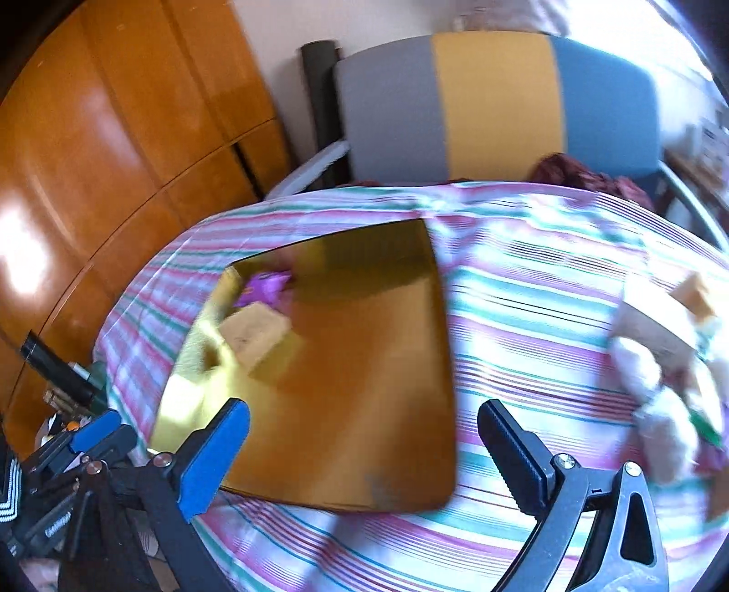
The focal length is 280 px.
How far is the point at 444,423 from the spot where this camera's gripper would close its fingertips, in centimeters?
9.9

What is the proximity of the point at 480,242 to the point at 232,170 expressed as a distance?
1135 mm

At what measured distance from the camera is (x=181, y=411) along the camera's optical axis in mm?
243

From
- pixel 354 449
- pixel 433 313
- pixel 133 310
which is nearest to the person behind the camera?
pixel 354 449

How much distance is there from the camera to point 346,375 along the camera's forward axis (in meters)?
0.250

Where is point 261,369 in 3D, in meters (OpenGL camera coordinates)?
(-0.109, -0.054, -0.284)

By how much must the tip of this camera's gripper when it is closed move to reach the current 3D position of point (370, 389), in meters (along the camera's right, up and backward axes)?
(0.005, -0.024, -0.105)

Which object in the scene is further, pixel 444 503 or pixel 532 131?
pixel 532 131

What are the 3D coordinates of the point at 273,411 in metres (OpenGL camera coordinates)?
(-0.085, -0.088, -0.246)

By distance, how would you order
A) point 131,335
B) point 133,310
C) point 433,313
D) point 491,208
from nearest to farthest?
point 433,313 < point 491,208 < point 131,335 < point 133,310

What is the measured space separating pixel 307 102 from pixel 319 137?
11.85 inches

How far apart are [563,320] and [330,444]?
0.242 m

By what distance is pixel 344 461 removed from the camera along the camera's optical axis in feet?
0.655

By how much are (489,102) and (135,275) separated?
1264mm

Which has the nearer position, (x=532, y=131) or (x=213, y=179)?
(x=532, y=131)

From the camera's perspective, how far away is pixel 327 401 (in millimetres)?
239

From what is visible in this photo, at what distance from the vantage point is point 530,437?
0.076 meters

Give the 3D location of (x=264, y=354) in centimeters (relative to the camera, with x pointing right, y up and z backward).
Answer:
(-10.5, -3.7, -28.3)

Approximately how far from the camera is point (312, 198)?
501 millimetres

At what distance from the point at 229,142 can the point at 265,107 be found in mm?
306

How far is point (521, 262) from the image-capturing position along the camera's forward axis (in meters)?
0.277

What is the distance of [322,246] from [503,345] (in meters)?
0.229

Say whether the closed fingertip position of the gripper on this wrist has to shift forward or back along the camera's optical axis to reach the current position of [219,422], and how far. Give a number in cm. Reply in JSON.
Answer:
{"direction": "back", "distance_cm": 4.1}

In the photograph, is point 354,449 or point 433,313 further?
point 433,313

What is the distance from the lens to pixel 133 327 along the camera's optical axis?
46.3cm

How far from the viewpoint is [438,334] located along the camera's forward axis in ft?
0.809

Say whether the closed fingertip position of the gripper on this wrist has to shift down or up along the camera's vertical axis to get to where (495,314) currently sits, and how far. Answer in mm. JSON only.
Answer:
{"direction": "up", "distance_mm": 41}
